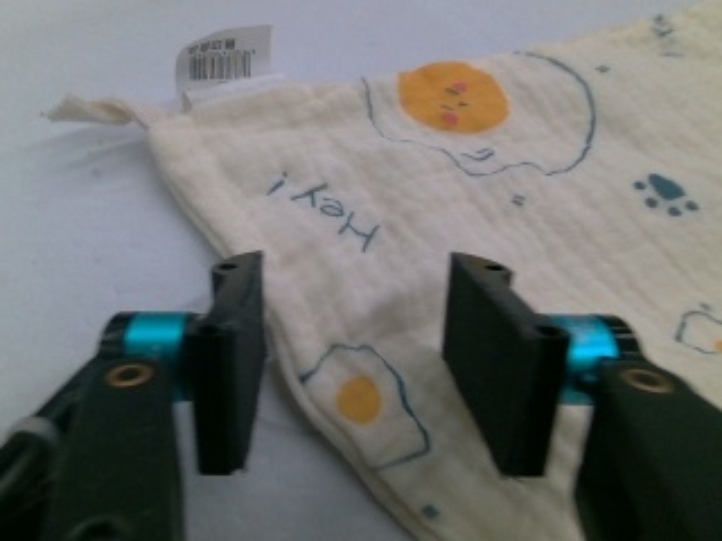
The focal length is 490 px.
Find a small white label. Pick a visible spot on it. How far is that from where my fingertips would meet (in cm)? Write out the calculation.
Where the fingertips would meet: pixel (354, 297), depth ≈ 11.2 cm
Small white label: pixel (226, 57), depth ≈ 14.7 cm
Forward = object depth − fingertip depth = 14.7 − 11.2 = 3.5 cm
Right of the fingertips ≈ -3.5 cm
Down from the fingertips ≈ -7.0 cm
Distance = √(forward² + right² + down²) = √(3.5² + (-3.5)² + (-7.0)²) = 8.6 cm
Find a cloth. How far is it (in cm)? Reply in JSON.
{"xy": [576, 158], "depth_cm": 13.7}
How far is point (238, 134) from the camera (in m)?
0.13
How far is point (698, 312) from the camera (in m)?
0.10
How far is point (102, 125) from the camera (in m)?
0.14
